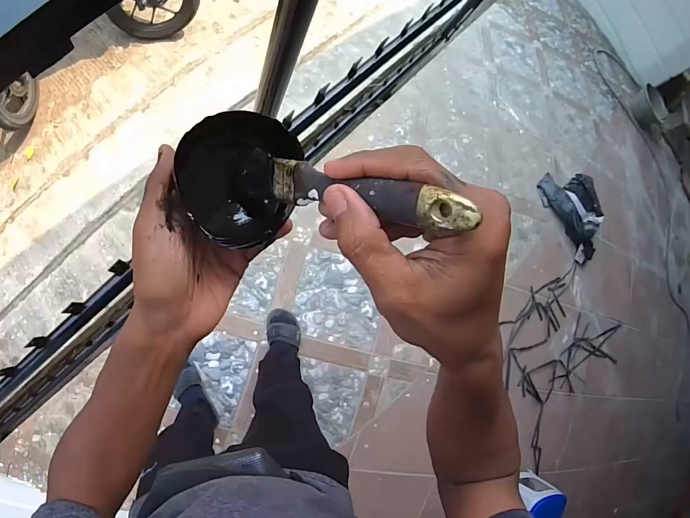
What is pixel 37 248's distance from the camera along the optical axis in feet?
4.094

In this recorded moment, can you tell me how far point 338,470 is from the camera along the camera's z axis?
2.062 ft

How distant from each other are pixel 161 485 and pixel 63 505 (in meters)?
0.213

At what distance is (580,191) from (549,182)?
16.5cm

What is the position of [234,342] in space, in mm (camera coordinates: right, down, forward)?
(-369, 291, 1329)

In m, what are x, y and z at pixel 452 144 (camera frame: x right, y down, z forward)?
(0.482, -0.472, 1.669)

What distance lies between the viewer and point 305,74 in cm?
162.1

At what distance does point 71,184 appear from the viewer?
52.14 inches

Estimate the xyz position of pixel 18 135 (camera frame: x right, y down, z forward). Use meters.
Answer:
(-1.398, -0.533, 1.281)

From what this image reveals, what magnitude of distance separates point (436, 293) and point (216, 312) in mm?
159

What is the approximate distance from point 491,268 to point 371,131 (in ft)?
5.119

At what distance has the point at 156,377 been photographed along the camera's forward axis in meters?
0.255

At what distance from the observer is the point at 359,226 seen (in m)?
0.183

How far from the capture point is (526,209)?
1613mm

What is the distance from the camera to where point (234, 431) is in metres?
1.229

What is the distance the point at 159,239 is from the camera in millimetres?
226

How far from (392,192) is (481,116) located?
5.788 feet
